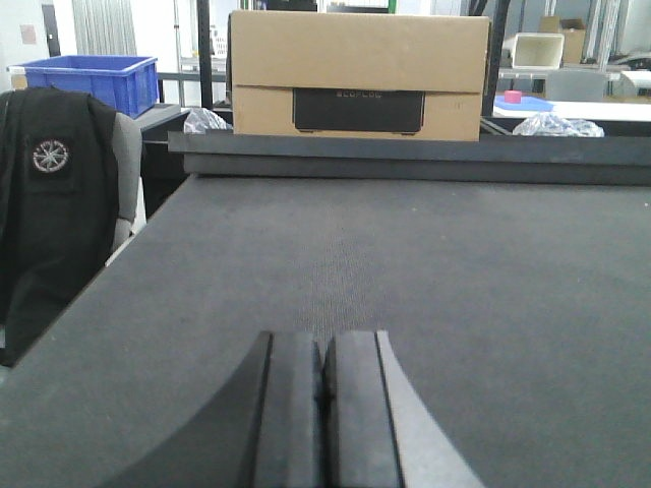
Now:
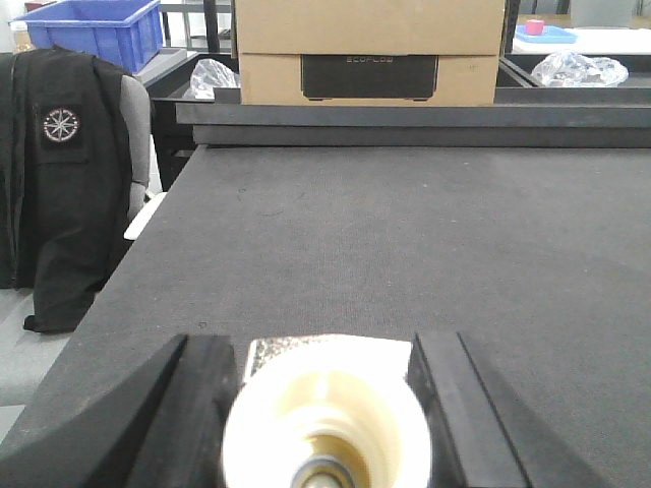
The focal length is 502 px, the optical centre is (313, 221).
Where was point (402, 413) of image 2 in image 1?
out of view
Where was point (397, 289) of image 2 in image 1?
[388, 292]
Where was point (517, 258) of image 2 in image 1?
[509, 269]
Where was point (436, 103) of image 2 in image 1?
[424, 137]
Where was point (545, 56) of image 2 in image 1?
[525, 119]
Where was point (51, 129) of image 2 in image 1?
[40, 159]
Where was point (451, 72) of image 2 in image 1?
[437, 109]
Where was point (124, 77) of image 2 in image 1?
[118, 114]
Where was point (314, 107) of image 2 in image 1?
[305, 138]
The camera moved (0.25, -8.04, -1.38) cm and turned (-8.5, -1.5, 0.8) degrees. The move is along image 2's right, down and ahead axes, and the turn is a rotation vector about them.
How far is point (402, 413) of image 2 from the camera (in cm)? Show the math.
Same point in image 1: out of view, so can't triangulate
Estimated depth ≈ 8.7 cm
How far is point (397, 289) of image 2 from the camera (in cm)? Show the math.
Same point in image 1: (388, 292)
Lens distortion: small
Corrected for the turn = (388, 292) rotated by (8.5, 1.5, -0.8) degrees = (401, 216)
Shift in y = 216 − 289 = -73 px
Pixels from centre = 216 − 221 = -5 px
Depth = (focal length × move down − pixels from centre × move ahead) ÷ shift = (502 × (-8.04) − (-5) × (-1.38)) ÷ (-73) = (-4036.08 − 6.9) ÷ (-73) = -4042.98 ÷ (-73) = 55.4 cm
